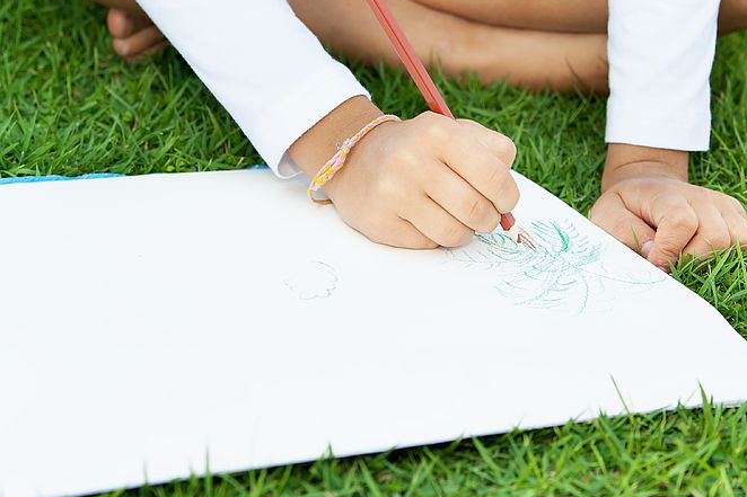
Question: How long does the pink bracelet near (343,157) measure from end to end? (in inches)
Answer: ~2.0 inches

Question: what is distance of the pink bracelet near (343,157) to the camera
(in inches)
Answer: ~29.0 inches

